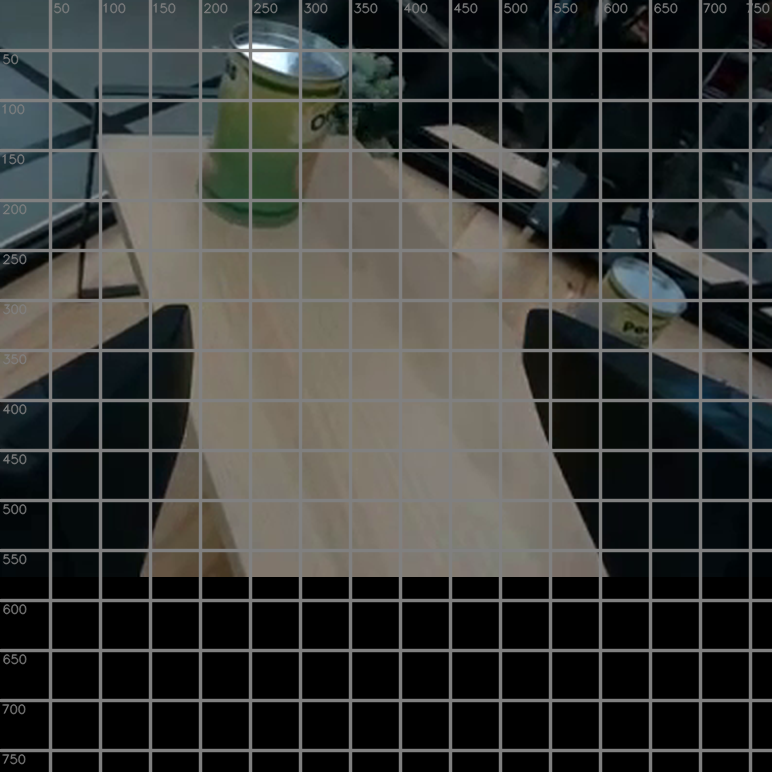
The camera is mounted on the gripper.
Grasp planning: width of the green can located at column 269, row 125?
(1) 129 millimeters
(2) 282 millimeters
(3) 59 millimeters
(3)
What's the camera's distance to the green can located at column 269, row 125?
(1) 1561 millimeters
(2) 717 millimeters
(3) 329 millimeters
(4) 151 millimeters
(3)
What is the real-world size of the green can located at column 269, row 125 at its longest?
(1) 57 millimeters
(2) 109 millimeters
(2)
